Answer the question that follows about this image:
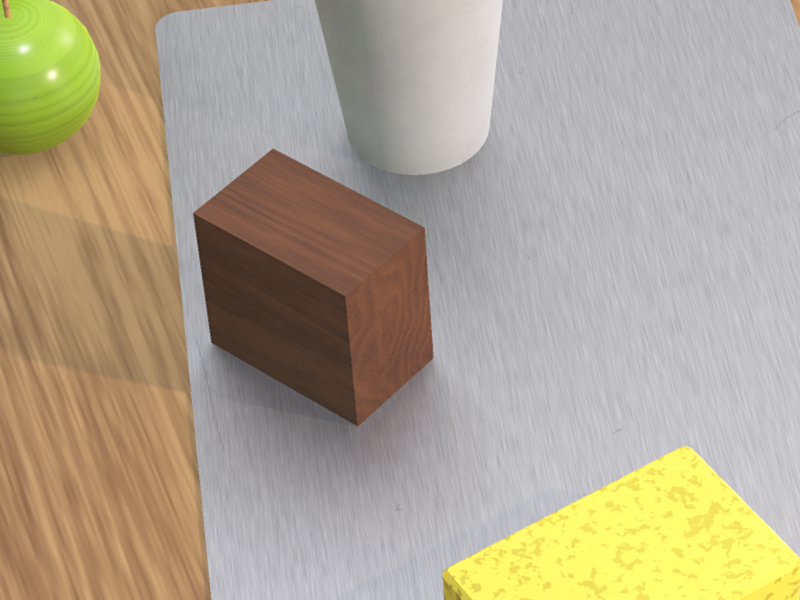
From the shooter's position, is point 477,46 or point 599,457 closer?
point 599,457

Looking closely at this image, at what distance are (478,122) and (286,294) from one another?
149 millimetres

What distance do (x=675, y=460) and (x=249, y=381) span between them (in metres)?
0.18

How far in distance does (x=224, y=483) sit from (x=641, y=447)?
15.0 cm

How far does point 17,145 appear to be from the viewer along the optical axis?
1187mm

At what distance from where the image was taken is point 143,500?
1073 mm

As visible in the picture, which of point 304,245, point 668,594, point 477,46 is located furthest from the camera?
point 477,46

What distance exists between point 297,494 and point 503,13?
0.915ft

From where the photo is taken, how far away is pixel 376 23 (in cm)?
112.5

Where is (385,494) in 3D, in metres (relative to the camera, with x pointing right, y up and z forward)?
(-0.005, -0.069, 1.067)

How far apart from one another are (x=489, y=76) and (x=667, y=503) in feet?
0.76

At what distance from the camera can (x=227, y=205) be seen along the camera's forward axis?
3.554 feet

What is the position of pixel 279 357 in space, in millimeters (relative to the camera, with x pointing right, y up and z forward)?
(-44, -21, 1100)

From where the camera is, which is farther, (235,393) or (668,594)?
(235,393)

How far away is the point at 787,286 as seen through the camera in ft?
3.71

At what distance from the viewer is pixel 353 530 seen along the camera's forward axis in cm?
105.6

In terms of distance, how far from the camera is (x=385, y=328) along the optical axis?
42.42 inches

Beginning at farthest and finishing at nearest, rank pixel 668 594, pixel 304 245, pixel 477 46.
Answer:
1. pixel 477 46
2. pixel 304 245
3. pixel 668 594

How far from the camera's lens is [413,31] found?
1.13 meters

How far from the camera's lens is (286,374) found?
3.622ft

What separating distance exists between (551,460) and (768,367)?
0.09m

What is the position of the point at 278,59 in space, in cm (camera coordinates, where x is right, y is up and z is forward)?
(-5.0, 10.0, 124.5)

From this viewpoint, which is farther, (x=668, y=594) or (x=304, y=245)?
(x=304, y=245)
